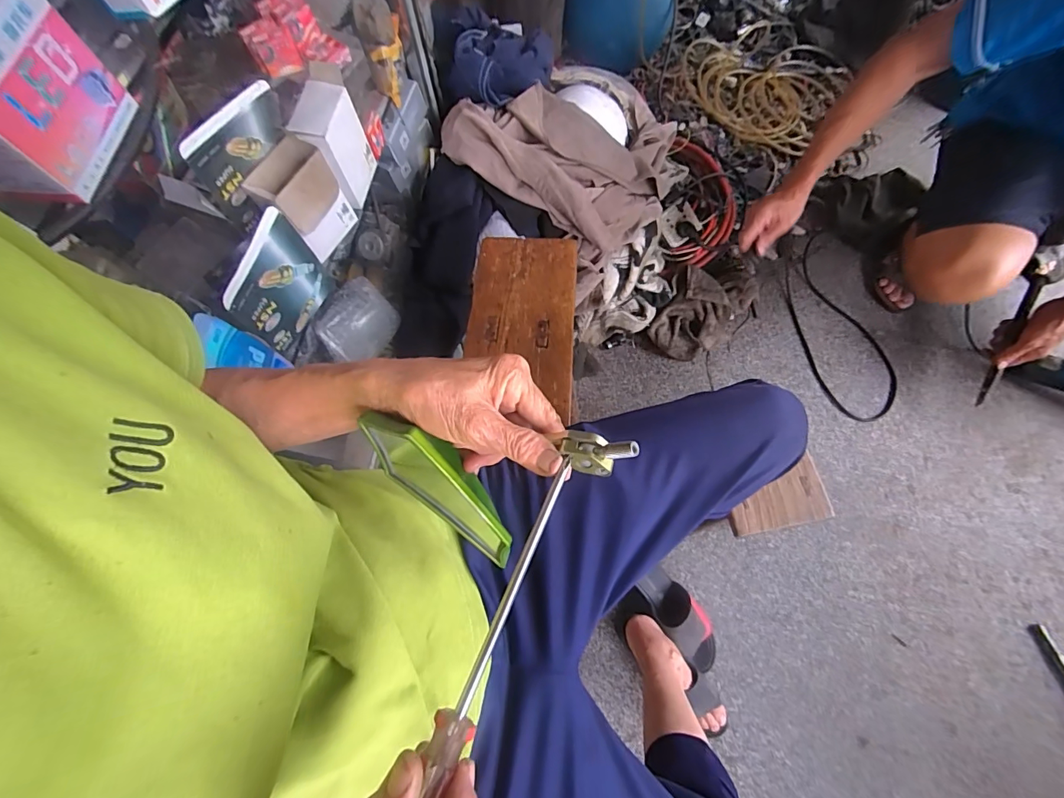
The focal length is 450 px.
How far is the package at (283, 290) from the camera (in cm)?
54.2
